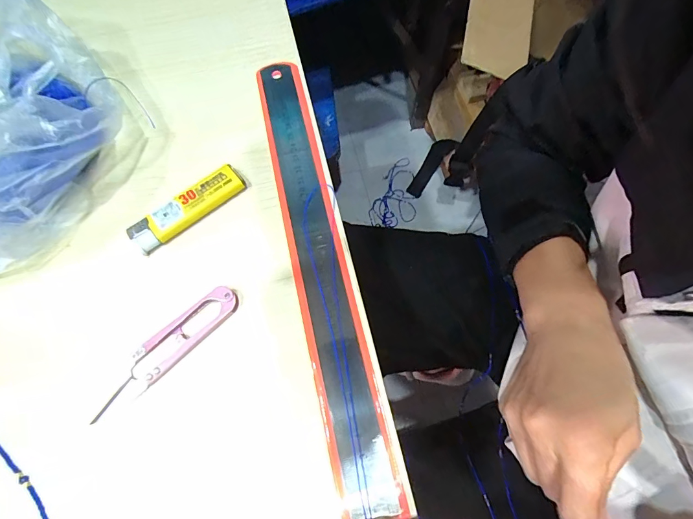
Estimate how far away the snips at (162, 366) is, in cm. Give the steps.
Edges: (90, 424), (236, 292)
Real span: about 11.7 cm
Span in the image = sqrt((236 - 90)^2 + (424 - 292)^2) = 197 px
Focal length: about 380 px
Depth = focal length * real span / span in the image = 380 * 11.7 / 197 = 22.6 cm
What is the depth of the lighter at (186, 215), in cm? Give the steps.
Edges: (134, 244), (238, 173)
Real span: about 8.6 cm
Span in the image = sqrt((238 - 134)^2 + (244 - 173)^2) = 126 px
Depth = focal length * real span / span in the image = 380 * 8.6 / 126 = 25.9 cm
